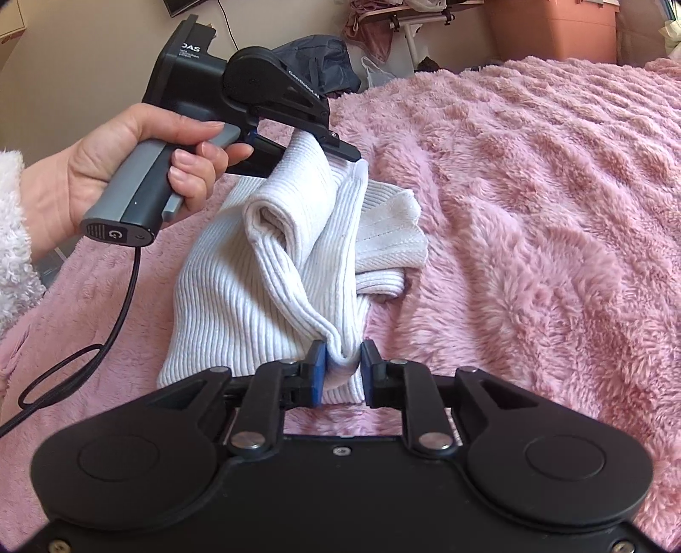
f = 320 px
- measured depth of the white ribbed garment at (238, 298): 16.9 centimeters
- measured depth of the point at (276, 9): 112.2 centimeters
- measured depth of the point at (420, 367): 9.1 centimeters
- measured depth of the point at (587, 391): 13.0 centimeters
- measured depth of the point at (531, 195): 25.2 centimeters
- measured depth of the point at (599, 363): 13.6 centimeters
